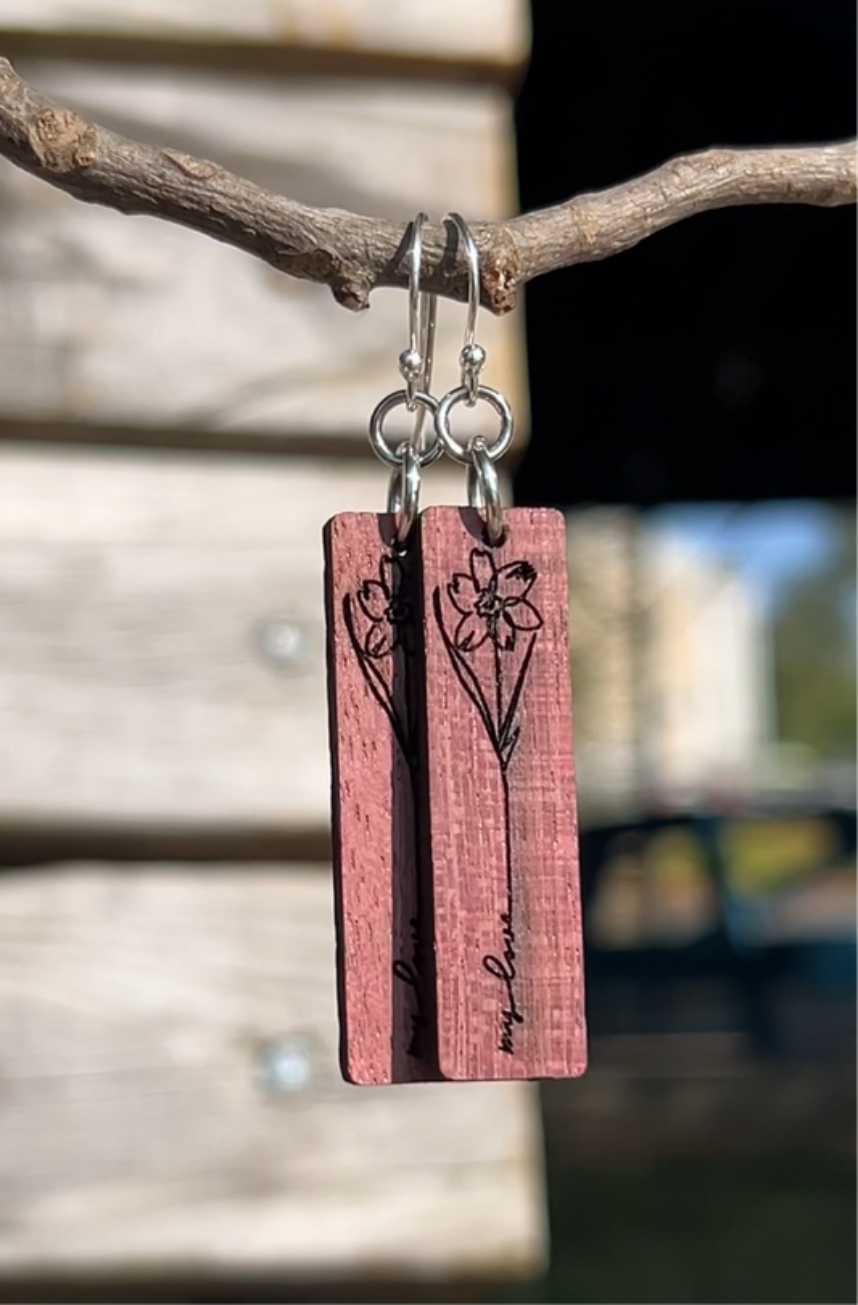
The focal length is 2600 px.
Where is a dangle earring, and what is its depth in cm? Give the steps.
Position in the image: (454, 755)
Edge pixels: (422, 214), (467, 1077)
Apparent span = sqrt((467 - 422)^2 + (1077 - 214)^2) = 864 px
Physical span: about 7.9 cm
Depth = focal length * physical span / apparent span = 2600 * 7.9 / 864 = 23.8 cm
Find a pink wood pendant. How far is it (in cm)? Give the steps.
Position in the image: (503, 797)
Edge pixels: (474, 512), (512, 1077)
Apparent span = sqrt((512 - 474)^2 + (1077 - 512)^2) = 566 px
Physical span: about 5.2 cm
Depth = focal length * physical span / apparent span = 2600 * 5.2 / 566 = 23.9 cm
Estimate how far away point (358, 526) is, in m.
0.240
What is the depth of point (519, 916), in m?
0.238
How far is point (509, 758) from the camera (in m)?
0.239
